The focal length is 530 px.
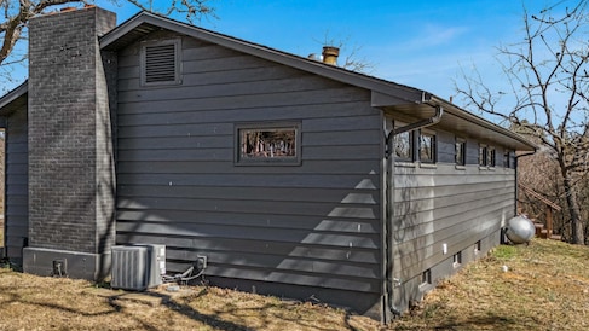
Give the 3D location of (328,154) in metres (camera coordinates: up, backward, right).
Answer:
(0.15, -6.72, 0.42)

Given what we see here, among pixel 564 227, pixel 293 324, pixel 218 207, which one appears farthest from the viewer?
pixel 564 227

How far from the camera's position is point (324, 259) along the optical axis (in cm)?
669

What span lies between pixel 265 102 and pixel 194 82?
4.02 ft

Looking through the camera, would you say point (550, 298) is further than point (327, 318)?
Yes

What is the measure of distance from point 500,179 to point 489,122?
5.84 metres

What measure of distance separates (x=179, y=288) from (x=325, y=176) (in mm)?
2662

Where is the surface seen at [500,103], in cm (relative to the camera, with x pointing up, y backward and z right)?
(236, -2050, 775)

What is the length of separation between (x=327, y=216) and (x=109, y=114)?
3.74 metres

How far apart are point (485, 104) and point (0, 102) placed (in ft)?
57.6

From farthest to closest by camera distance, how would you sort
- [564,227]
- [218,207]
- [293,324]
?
[564,227] → [218,207] → [293,324]

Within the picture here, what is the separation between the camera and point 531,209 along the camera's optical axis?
69.9 ft

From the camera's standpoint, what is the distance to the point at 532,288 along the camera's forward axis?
360 inches

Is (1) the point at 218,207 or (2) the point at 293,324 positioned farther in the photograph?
(1) the point at 218,207

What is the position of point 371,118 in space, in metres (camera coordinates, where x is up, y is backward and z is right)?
(0.56, -6.45, 0.93)

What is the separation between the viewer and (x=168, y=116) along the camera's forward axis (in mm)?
7769

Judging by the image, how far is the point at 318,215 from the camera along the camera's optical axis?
6.75 meters

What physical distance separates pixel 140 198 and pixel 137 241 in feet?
2.14

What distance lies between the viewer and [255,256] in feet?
23.4

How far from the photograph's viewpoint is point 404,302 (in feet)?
23.4

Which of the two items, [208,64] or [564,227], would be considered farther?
[564,227]

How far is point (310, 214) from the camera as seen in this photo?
22.3ft

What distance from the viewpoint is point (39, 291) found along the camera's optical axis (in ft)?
23.4
